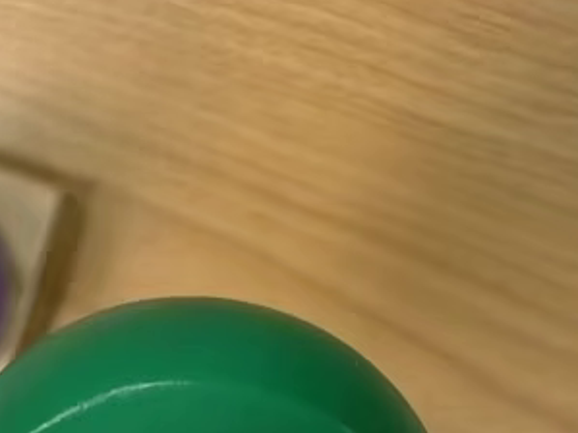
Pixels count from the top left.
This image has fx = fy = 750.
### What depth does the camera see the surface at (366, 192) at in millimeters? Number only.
236

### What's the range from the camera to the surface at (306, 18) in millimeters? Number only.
227

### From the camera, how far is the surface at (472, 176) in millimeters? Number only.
239

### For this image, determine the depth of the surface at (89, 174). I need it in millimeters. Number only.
226

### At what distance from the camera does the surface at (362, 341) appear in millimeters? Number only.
243

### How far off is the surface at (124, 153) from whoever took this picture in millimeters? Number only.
226

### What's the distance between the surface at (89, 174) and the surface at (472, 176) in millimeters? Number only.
116

